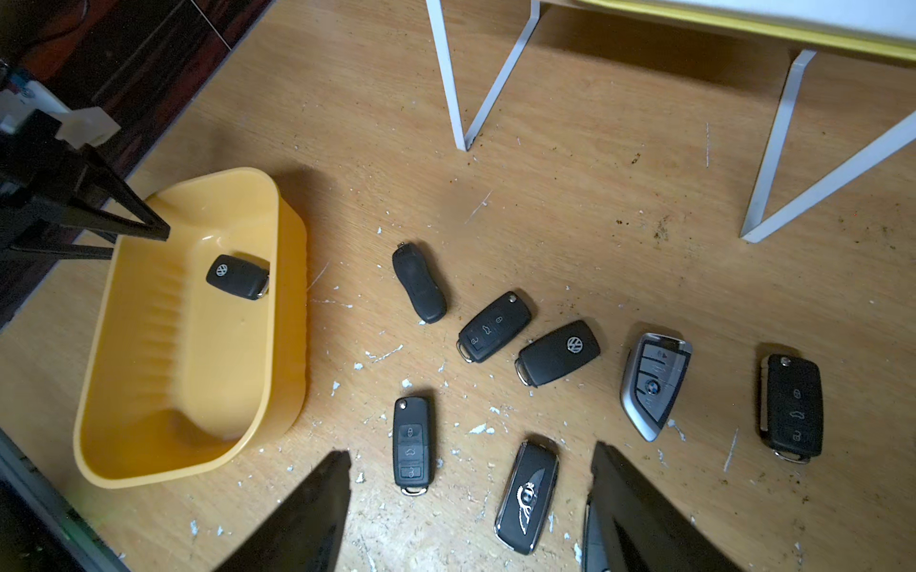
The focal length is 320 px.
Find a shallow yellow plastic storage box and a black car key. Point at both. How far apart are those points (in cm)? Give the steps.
Shallow yellow plastic storage box: at (195, 384), depth ≈ 32.0 cm
Black car key: at (504, 318), depth ≈ 27.7 cm
Gap in the image plane ≈ 31.1 cm
Depth gap = 32.0 − 27.7 = 4.3 cm
Straight-line distance = √(gap in the image plane² + depth gap²) = √(31.1² + 4.3²) = 31.4 cm
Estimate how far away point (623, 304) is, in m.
0.283
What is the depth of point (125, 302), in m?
0.298
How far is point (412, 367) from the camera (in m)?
0.292
